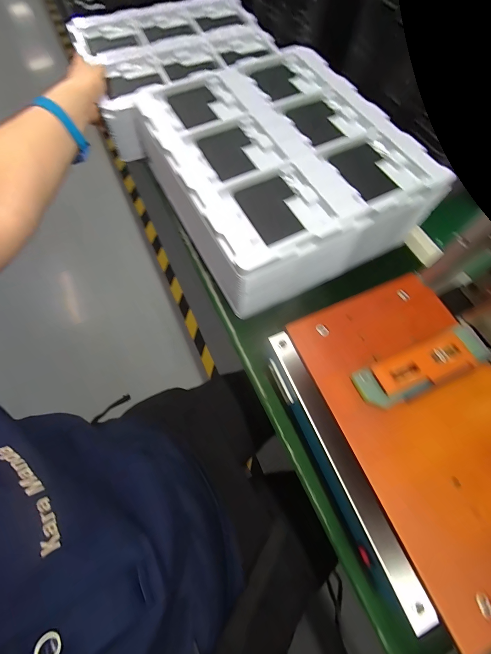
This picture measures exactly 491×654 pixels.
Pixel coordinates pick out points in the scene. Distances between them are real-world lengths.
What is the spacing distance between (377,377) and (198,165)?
0.299m

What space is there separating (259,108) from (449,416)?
0.414 meters

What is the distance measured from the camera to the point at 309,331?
0.791 feet

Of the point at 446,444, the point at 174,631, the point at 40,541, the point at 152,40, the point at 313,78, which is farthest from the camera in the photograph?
the point at 152,40

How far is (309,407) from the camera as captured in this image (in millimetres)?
278

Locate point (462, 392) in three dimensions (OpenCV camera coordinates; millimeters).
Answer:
(172, 52, 219)

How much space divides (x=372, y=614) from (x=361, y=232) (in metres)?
0.375

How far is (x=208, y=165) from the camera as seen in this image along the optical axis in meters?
0.329

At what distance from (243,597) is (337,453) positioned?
9.55 inches

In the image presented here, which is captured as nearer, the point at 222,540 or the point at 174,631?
the point at 174,631

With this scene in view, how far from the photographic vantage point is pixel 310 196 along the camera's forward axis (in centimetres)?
31.0

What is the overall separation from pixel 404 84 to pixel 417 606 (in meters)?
0.556

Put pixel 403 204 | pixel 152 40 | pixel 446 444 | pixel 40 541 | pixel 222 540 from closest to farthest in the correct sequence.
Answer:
pixel 40 541 → pixel 446 444 → pixel 403 204 → pixel 222 540 → pixel 152 40

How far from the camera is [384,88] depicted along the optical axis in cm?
38.4

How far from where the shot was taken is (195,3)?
560 mm

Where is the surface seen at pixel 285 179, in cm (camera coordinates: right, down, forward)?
(4.7, -17.4, 32.4)

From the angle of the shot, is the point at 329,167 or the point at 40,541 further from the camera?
the point at 329,167

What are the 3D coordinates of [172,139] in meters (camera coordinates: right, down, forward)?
(-0.089, -0.228, 0.335)

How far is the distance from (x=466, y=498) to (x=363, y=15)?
1.832ft

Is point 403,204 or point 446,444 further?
point 403,204

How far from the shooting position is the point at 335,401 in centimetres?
23.4

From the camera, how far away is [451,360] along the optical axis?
8.49 inches

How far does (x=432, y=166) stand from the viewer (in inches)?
12.86
